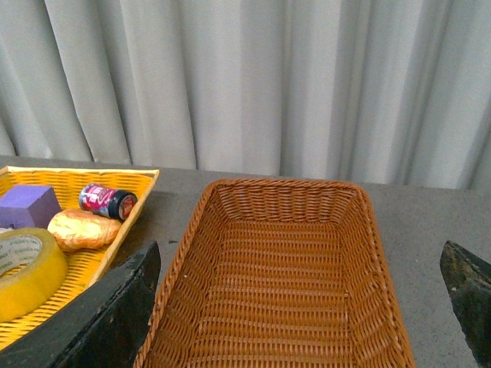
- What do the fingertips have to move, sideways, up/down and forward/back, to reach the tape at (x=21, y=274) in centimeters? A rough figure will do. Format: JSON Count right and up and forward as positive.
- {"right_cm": -29, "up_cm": -23, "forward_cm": 20}
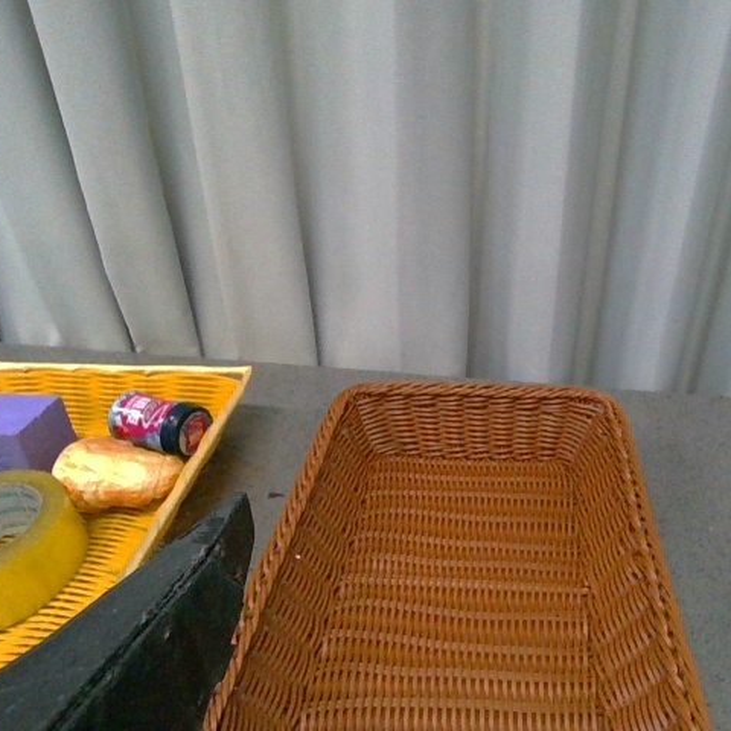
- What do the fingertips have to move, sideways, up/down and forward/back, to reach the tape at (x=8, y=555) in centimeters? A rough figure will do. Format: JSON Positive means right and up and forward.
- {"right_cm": -29, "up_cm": -23, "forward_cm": 20}
